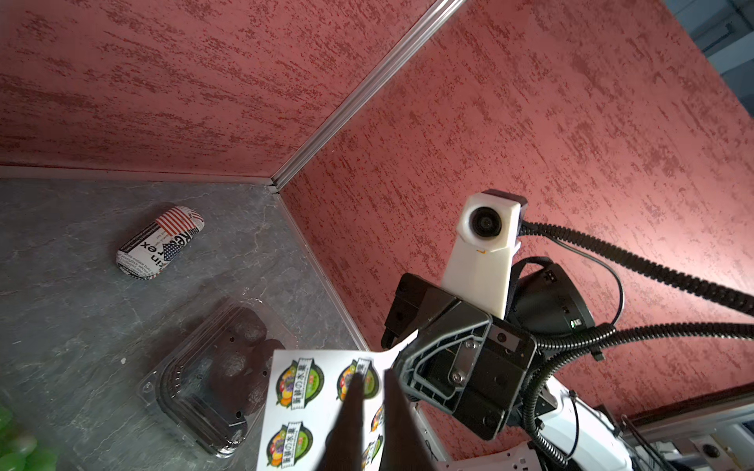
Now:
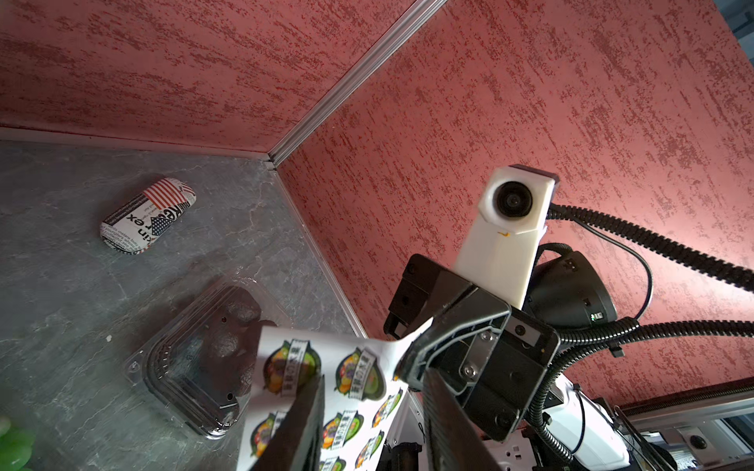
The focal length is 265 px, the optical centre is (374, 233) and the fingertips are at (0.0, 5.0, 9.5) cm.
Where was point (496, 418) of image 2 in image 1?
[484, 419]
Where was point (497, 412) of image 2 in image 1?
[485, 414]
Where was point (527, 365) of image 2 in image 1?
[510, 369]
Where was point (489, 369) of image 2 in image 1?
[475, 374]
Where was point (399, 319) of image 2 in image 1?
[395, 334]
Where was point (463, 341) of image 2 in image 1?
[449, 350]
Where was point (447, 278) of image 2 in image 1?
[433, 293]
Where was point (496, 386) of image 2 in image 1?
[483, 390]
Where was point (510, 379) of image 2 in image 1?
[495, 383]
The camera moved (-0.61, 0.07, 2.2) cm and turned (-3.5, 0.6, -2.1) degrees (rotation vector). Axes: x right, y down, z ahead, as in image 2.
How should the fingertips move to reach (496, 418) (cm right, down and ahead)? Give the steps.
Same point in image 1: (484, 419)
Lens distortion: small
With the camera's turn undone = (484, 419) rotated by (3.5, -0.6, 2.1) degrees = (470, 399)
Shift in x = 470 - 496 = -26 px
Pixels from centre = 470 - 374 = 96 px
Depth = (focal length * move right - pixels from centre * move ahead) / shift = (265 * (-0.61) - 96 * 2.2) / (-26) = (-161.65 - 211.2) / (-26) = -372.85 / (-26) = 14.3 cm
Right of the camera ~ 6.6 cm
Down from the camera ~ 9.4 cm
From the fingertips = (right, down, depth) - fingertips = (6.6, 9.4, 14.3) - (0.0, 5.0, 9.5) = (6.6, 4.4, 4.8) cm
Is that point where the fingertips would close? no
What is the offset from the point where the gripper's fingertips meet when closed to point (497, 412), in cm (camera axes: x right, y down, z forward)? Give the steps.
Same point in image 1: (485, 414)
Lens distortion: small
With the camera's turn undone = (485, 414) rotated by (3.5, -0.6, 2.1) degrees = (471, 394)
Shift in x = 471 - 497 = -26 px
Pixels from centre = 471 - 374 = 97 px
Depth = (focal length * move right - pixels from centre * move ahead) / shift = (265 * (-0.61) - 97 * 2.2) / (-26) = (-161.65 - 213.4) / (-26) = -375.05 / (-26) = 14.4 cm
Right of the camera ~ 6.7 cm
Down from the camera ~ 9.1 cm
From the fingertips = (right, down, depth) - fingertips = (6.7, 9.1, 14.4) - (0.0, 5.0, 9.5) = (6.7, 4.1, 4.9) cm
Is that point where the fingertips would close? no
